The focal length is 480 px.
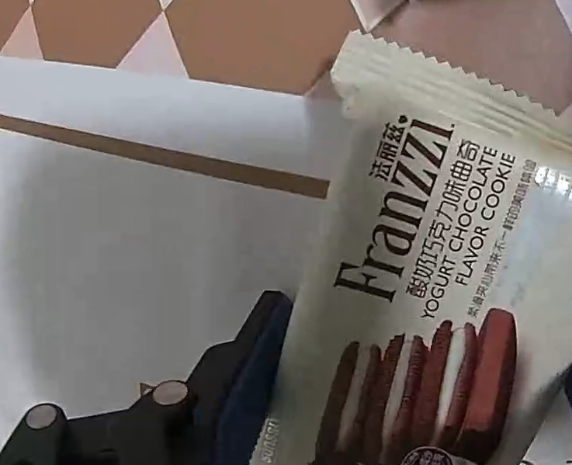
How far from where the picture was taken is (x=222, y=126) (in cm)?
12.5

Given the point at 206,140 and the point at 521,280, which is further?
the point at 206,140

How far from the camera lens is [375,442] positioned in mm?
101

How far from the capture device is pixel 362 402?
0.102m

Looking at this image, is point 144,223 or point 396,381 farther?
point 144,223

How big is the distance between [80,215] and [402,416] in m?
0.109

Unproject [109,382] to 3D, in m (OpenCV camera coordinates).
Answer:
(-0.063, 0.052, 0.152)

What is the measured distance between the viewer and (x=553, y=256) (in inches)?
3.42

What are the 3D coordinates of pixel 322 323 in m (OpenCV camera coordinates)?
(0.007, 0.019, 0.102)

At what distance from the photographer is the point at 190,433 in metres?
0.079

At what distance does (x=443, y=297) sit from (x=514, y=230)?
2.0 centimetres

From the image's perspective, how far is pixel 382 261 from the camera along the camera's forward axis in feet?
0.314

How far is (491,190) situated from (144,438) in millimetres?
80

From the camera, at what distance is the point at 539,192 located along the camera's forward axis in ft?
0.282

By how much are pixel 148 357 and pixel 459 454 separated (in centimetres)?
9.5

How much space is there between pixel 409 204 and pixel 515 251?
24 mm

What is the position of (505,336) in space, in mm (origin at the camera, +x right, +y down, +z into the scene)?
(45, 23, 92)

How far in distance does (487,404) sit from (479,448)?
12mm

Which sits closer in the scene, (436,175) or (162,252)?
(436,175)

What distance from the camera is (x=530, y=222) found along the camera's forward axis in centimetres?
8.7

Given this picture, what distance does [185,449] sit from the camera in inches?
3.03
